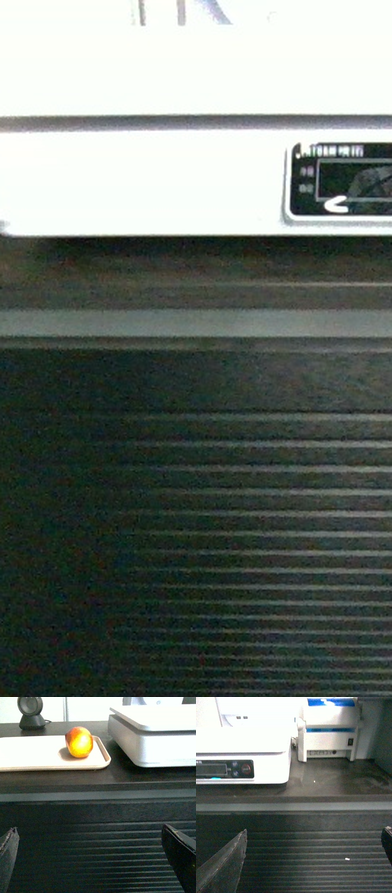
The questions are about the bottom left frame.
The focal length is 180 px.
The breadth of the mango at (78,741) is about 6.0 centimeters.
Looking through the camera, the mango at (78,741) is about 37.6 centimeters away.
